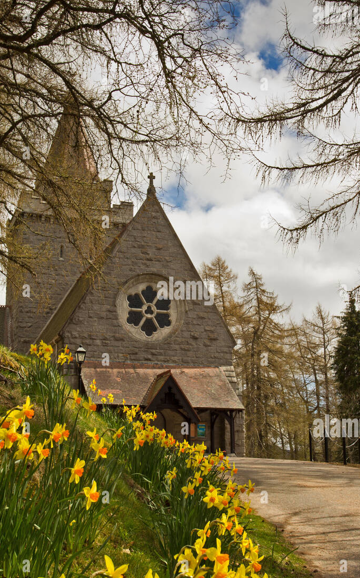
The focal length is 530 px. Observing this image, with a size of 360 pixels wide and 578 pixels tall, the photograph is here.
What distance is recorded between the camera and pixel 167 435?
7440mm

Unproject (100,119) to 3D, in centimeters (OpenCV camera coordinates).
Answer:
(-107, -228, 725)

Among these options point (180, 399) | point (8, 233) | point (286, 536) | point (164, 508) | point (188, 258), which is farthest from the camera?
point (188, 258)

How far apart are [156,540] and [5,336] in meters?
24.6

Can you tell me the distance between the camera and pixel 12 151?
822 centimetres

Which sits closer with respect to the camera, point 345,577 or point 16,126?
point 345,577

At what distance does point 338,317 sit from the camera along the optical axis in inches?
1315

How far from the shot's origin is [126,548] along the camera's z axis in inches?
159

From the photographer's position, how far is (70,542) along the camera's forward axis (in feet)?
10.7

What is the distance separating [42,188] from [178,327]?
1302cm

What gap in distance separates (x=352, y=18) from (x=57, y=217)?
5.25m

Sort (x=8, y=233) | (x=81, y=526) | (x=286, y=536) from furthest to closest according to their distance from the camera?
(x=8, y=233) > (x=286, y=536) > (x=81, y=526)

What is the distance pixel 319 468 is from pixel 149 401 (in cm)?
509

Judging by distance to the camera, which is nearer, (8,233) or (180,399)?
(8,233)

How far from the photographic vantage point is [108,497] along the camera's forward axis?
402 cm

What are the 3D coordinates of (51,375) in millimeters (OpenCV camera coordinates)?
(-1497, 1003, 6121)

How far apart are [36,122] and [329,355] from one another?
32036mm

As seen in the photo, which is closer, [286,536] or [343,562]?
[343,562]

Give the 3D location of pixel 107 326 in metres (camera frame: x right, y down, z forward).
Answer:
(-2.78, 1.45, 20.11)

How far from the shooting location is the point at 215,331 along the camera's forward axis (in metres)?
21.3

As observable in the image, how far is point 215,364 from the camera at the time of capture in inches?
819

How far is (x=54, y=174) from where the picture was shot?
7.88 m

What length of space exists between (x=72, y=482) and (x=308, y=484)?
8.29 metres
